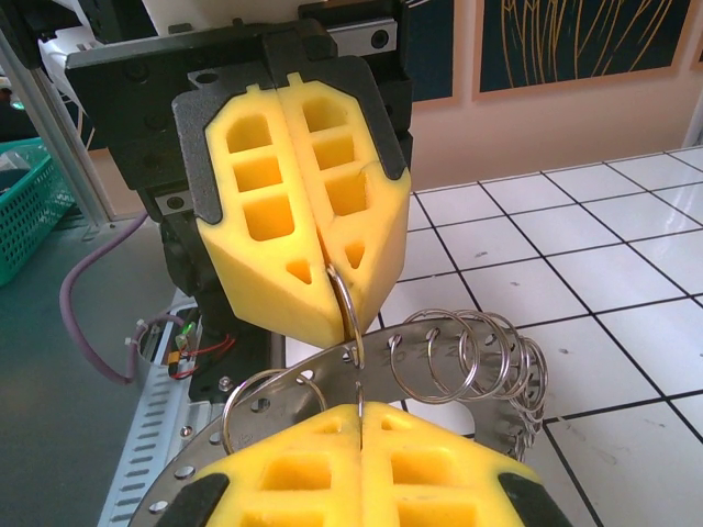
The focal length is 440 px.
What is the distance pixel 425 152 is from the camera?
2.286ft

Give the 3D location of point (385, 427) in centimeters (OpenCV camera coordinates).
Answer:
(0.6, 3.0, 8.0)

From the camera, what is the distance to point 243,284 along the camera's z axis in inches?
3.99

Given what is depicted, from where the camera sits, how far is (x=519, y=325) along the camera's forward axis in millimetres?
415

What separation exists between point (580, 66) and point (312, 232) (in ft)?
2.397

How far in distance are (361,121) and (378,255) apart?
0.036 meters

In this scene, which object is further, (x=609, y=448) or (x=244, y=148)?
(x=609, y=448)

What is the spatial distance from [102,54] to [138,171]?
35mm

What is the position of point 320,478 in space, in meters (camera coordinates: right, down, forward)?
(-0.005, 0.035, 0.072)

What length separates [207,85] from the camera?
114 millimetres

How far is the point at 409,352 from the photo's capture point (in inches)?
4.60

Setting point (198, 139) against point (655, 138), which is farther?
point (655, 138)

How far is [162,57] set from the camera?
117 mm

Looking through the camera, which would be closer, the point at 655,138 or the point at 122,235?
the point at 122,235

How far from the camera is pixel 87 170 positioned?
0.647 m

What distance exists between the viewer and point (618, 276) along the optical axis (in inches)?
17.93

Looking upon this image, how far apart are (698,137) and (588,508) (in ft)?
2.433

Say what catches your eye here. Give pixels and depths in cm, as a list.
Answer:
- green basket (28, 204): 60.8 cm
